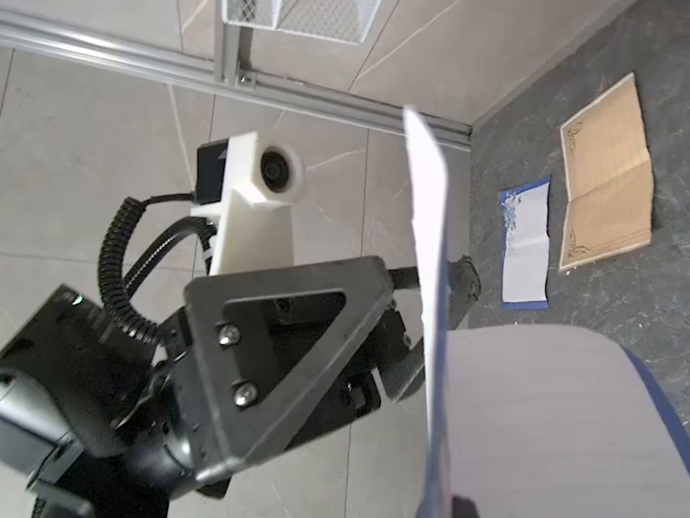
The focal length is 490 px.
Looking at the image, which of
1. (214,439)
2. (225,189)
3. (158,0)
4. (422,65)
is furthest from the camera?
(422,65)

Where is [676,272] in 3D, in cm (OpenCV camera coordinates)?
(30.9, 1.2, 40.2)

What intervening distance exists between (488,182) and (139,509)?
63.9cm

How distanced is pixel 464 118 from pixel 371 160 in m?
0.19

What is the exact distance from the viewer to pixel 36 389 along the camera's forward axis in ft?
0.82

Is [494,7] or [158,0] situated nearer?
[494,7]

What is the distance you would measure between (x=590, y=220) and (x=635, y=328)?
12.5cm

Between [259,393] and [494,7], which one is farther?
[494,7]

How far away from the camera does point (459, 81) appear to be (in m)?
0.76

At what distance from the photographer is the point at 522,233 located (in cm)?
65.8

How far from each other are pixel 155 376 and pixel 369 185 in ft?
2.07

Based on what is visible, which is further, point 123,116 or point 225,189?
point 123,116

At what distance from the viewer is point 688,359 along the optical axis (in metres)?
0.38

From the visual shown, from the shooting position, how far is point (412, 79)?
774 mm

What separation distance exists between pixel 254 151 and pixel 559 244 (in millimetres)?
458

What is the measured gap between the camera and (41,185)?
2.495 ft

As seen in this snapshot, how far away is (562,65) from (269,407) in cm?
60.0

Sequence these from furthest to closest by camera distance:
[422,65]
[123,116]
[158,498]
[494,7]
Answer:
[123,116] > [422,65] > [494,7] > [158,498]

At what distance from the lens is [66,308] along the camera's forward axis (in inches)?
10.68

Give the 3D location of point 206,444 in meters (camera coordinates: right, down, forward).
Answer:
(-0.046, 0.061, 0.191)

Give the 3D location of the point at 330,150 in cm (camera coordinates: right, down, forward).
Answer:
(-1.7, -17.5, 85.8)

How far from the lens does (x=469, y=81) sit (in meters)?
0.75

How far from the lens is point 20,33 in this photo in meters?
0.76
